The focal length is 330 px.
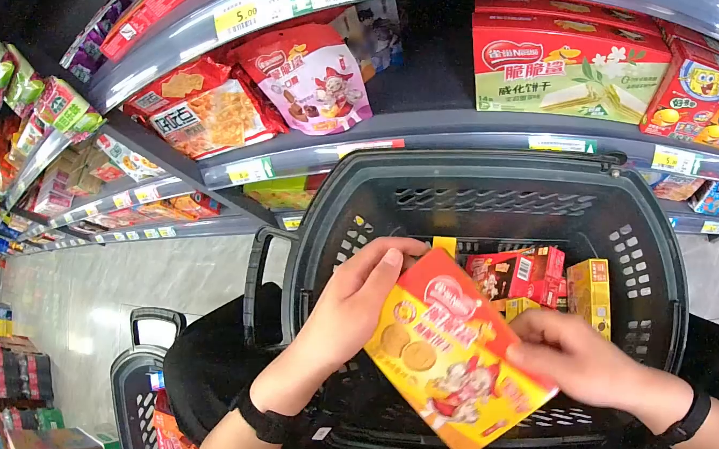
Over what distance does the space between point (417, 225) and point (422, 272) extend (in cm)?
37.8

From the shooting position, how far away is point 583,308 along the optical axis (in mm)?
420

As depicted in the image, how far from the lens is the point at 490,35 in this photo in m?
0.288

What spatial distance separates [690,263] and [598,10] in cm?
75.0

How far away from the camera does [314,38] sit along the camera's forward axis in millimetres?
345

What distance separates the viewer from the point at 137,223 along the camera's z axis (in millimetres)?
1012

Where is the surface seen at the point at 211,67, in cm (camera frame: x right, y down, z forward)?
(-19.0, -19.2, 34.4)

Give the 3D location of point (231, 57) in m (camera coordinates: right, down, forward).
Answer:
(-0.167, -0.206, 0.352)

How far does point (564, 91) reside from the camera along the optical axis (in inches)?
12.56

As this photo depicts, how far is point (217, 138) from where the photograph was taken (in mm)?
497

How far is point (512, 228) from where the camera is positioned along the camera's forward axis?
0.564m

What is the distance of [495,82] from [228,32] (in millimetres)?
294

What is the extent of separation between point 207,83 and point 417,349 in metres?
0.404

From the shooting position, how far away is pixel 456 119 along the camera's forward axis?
1.343 feet

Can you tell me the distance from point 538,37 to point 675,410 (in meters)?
0.368

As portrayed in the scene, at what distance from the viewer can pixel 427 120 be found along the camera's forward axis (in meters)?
0.422

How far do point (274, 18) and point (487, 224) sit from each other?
1.601 feet

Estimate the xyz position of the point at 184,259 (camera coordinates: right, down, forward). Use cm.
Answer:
(-65.0, 10.4, 108.8)
